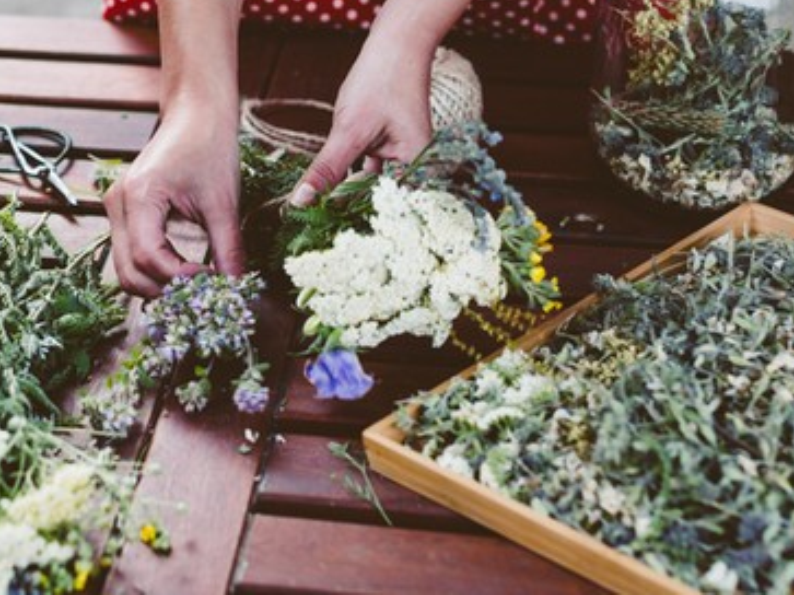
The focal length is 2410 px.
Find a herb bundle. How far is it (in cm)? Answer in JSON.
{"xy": [405, 252], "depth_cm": 121.4}
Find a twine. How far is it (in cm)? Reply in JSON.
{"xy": [440, 101], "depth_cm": 143.7}
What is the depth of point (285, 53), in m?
1.588
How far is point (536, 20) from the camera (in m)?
1.646
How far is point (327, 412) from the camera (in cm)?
124.9
